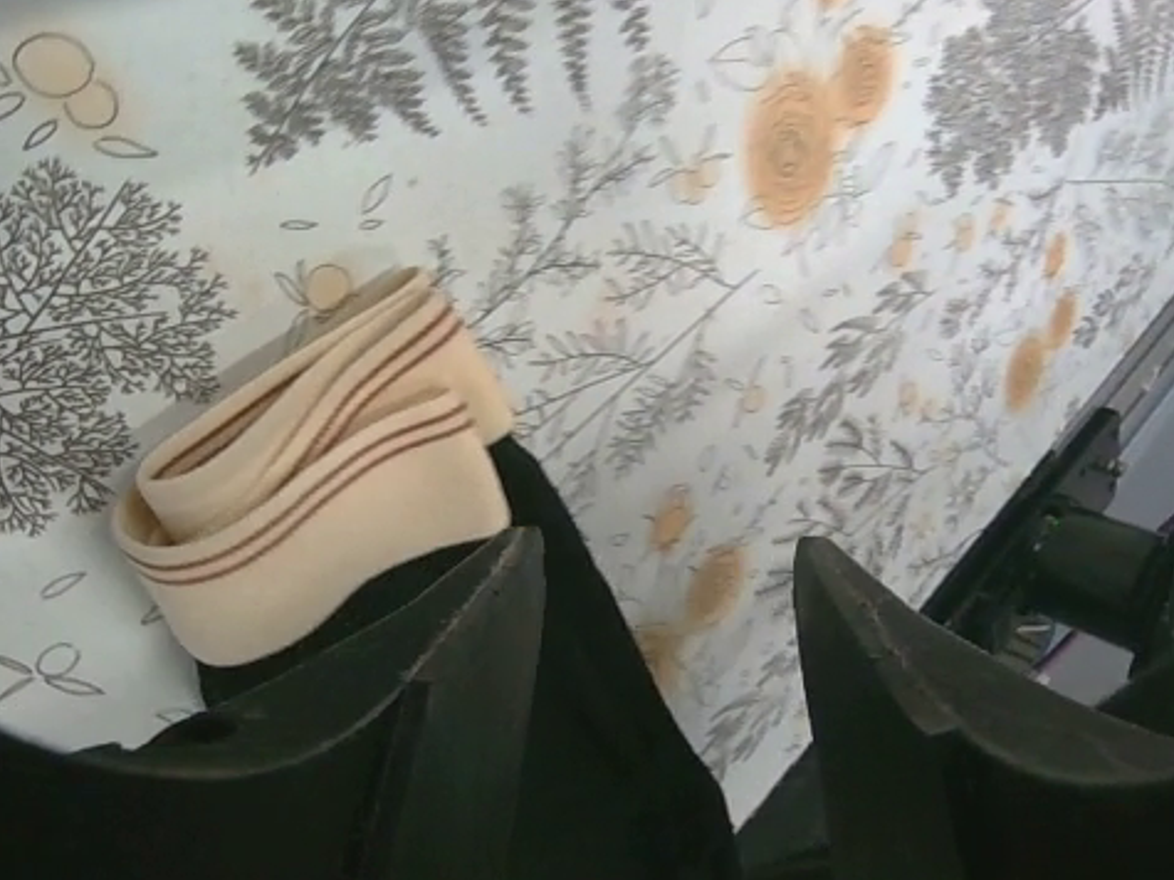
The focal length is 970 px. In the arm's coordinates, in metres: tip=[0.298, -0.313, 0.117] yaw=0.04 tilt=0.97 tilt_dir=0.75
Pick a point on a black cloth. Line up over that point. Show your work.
Black cloth: at (626, 854)
Going straight down, the gripper lands at: (427, 460)
Offset right in the image: about 0.068 m
Offset up in the image: about -0.149 m
Image right, in the arm's axes = (cos(yaw), sin(yaw)) = (cos(0.04), sin(0.04)) = (0.999, 0.040)
Image up, in the arm's axes = (-sin(yaw), cos(yaw)) = (-0.040, 0.999)
Move = offset right * image right + offset up * image up = 0.068 * (0.999, 0.040) + (-0.149) * (-0.040, 0.999) = (0.074, -0.146) m
Target = tip + move = (0.298, -0.313) + (0.074, -0.146) = (0.372, -0.459) m
Length of the move = sqrt(0.074^2 + (-0.146)^2) = 0.164 m
Lined up to begin with (within 0.02 m)? 0.164 >= 0.02, so no
